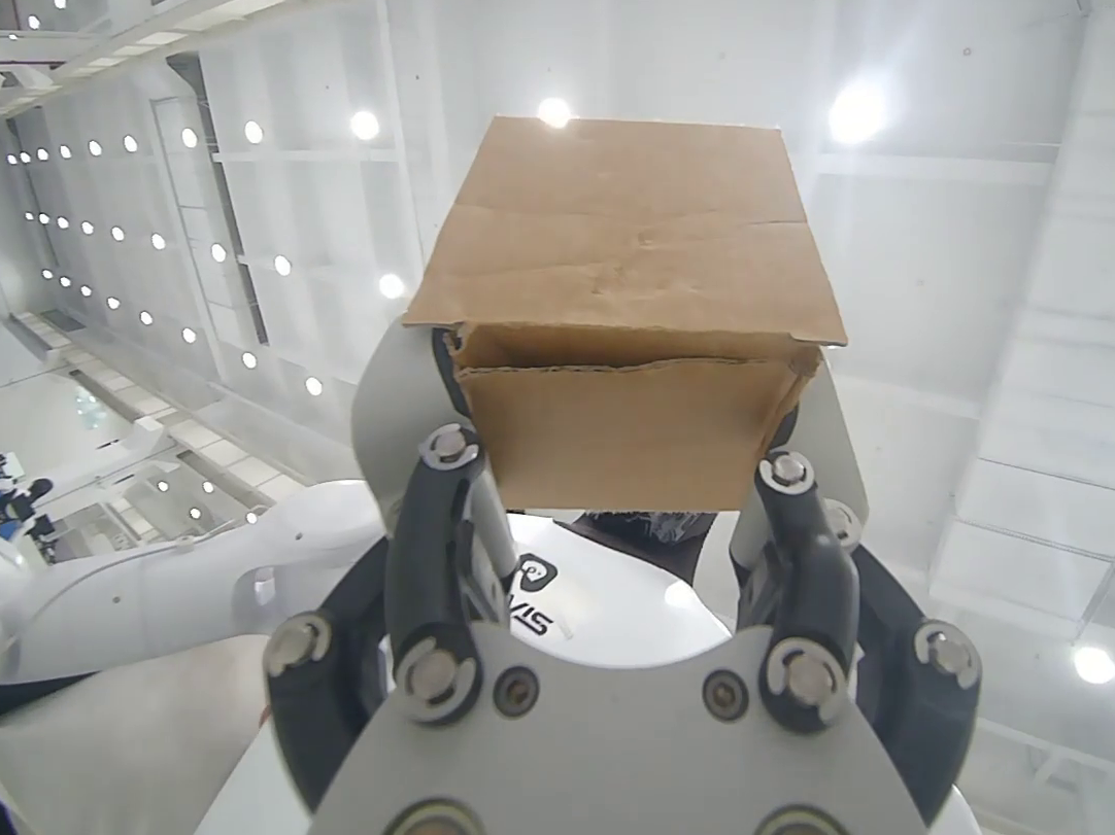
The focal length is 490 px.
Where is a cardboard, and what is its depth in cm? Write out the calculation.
Position in the image: (631, 284)
Edge pixels: (408, 309), (841, 322)
Apparent size = √((841 − 408)² + (322 − 309)²) = 433 px
Real size ≈ 8.1 cm
Depth = focal length × real size / apparent size = 490 × 8.1 / 433 = 9.2 cm
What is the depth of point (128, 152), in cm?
532.9
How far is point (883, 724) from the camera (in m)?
0.063
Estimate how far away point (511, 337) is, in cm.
9.3
